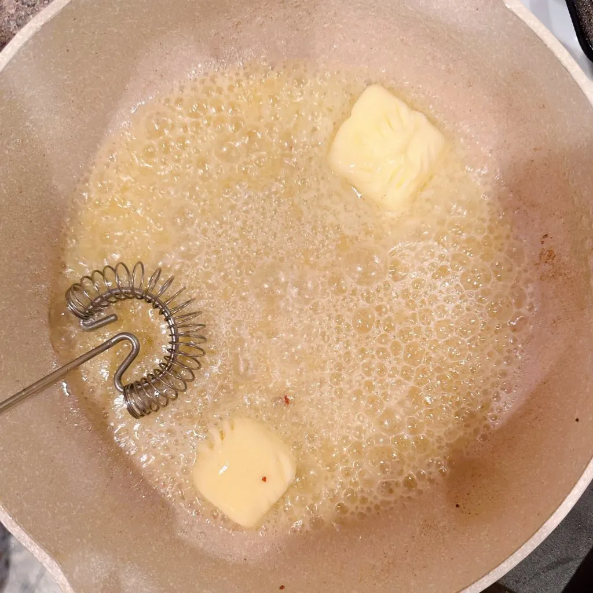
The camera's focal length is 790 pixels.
Give the depth of the coil whisk relative to the camera. Report lengths in m.
The coil whisk sits about 0.278 meters away.
Give the depth of the point at 421,40 relative to the camera. Report lengths in m.
The point at 421,40 sits about 0.288 meters away.
Give the depth of the point at 172,500 relative to the camera. Report lengths in m.
The point at 172,500 sits about 0.296 meters away.
Give the depth of the pale yellow butter near 385,148 relative to the camera. Report lengths in m.
The pale yellow butter near 385,148 sits about 0.280 meters away.
Give the depth of the point at 398,400 relative to the camera. Report lengths in m.
The point at 398,400 sits about 0.297 meters away.
